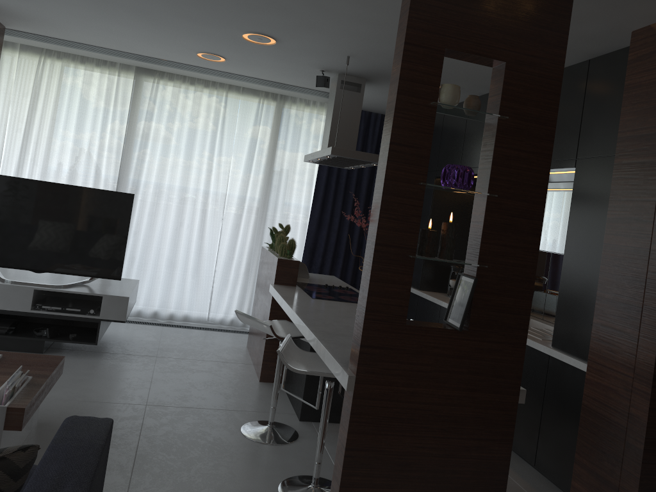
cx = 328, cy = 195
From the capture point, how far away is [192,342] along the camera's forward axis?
5.23 metres

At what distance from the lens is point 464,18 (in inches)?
90.6

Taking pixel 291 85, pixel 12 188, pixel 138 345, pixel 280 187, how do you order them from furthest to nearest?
1. pixel 280 187
2. pixel 291 85
3. pixel 138 345
4. pixel 12 188

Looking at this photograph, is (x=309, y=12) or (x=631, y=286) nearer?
(x=631, y=286)

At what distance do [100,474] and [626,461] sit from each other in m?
2.26

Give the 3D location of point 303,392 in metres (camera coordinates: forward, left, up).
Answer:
(3.69, 0.16, -1.28)

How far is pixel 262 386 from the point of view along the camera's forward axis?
4271mm

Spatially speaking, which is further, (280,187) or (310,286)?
(280,187)

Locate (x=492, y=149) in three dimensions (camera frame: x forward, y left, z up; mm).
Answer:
(2347, -681, 190)

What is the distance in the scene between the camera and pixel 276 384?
135 inches

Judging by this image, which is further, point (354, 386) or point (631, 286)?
point (631, 286)

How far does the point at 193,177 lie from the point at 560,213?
11.9ft

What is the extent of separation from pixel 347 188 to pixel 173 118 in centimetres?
201

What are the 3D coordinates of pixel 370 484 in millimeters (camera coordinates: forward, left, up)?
(2219, -167, -1134)

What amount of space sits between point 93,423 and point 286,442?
1551 mm

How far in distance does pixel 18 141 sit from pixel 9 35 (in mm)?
1043

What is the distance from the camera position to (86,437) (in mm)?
1903

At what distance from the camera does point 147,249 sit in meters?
5.82

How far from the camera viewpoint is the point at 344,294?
438 centimetres

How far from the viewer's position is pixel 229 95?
19.8ft

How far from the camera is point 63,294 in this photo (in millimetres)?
4674

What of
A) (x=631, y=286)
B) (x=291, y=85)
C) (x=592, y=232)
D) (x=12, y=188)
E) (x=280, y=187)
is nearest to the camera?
(x=631, y=286)

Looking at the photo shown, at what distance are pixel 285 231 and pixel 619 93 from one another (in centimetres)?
281
